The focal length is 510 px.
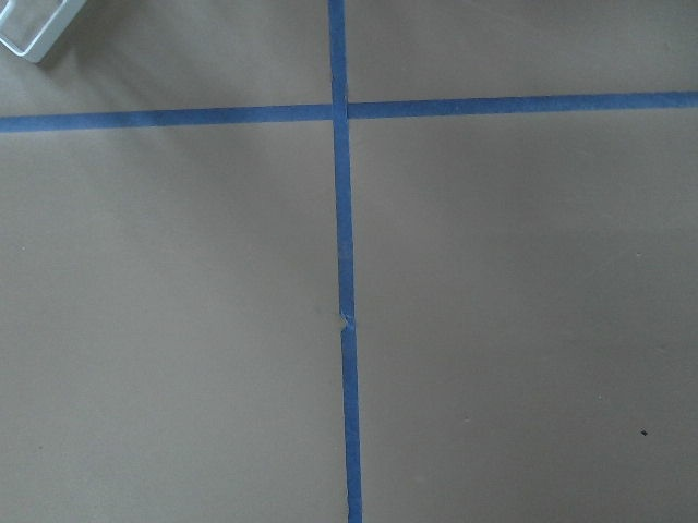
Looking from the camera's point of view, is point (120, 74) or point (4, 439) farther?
point (4, 439)

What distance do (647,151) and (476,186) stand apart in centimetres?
10.9

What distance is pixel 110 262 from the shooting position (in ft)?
1.09

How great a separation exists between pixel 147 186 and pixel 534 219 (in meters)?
0.25

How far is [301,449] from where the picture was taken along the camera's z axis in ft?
1.12

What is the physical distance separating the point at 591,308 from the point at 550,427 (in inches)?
3.28

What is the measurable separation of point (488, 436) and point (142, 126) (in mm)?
302

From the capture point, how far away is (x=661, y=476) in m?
0.34

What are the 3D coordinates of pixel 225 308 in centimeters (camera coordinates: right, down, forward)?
(-8.1, 2.9, 33.3)

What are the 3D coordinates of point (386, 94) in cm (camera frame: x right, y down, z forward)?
(2.3, -10.7, 31.7)

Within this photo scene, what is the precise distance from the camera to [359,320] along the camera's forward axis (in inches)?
13.06

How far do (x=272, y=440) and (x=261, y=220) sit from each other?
0.484ft

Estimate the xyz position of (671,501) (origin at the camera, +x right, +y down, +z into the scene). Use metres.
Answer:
(0.217, 0.160, 0.339)

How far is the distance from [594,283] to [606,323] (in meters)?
0.03

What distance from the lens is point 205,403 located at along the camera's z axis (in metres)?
0.34

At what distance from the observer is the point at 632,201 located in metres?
0.32

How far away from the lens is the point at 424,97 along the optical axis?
317mm

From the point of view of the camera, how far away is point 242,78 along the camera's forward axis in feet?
1.04

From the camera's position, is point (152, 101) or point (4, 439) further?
point (4, 439)

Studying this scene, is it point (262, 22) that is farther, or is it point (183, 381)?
point (183, 381)

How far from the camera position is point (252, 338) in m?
0.33
